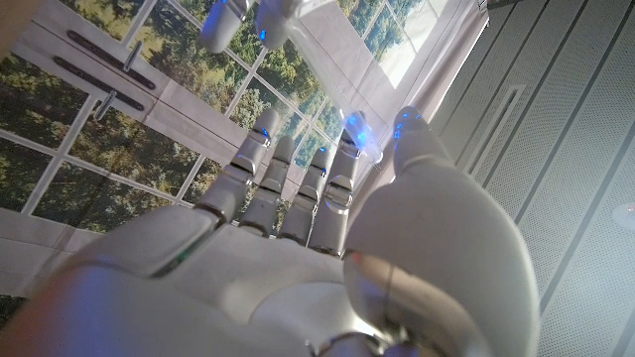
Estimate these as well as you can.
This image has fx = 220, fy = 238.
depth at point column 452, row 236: 5.1 cm
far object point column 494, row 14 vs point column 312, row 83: point column 494, row 14
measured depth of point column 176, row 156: 48.7 cm
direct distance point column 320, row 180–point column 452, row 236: 10.3 cm
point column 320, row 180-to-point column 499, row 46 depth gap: 133.1 cm
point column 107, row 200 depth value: 44.9 cm
